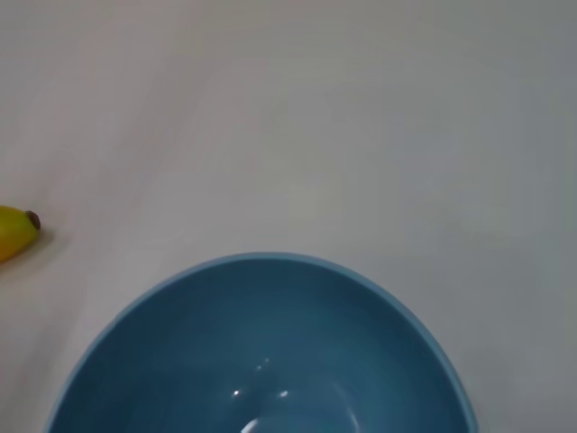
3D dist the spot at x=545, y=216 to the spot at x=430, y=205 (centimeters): 5.3
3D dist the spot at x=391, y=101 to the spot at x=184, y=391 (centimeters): 19.6
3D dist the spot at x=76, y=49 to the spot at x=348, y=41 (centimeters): 21.6
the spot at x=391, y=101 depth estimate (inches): 12.6
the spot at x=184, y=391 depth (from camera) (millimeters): 230
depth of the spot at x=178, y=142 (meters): 0.348
